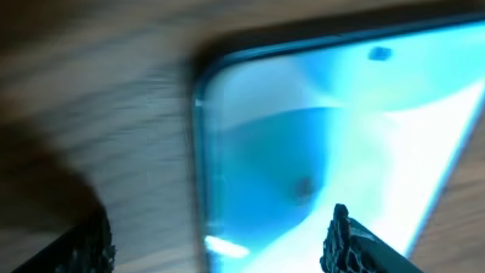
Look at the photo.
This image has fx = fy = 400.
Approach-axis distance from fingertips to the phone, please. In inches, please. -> 0.3 inches
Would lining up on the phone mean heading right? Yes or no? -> yes
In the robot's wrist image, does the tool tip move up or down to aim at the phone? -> up
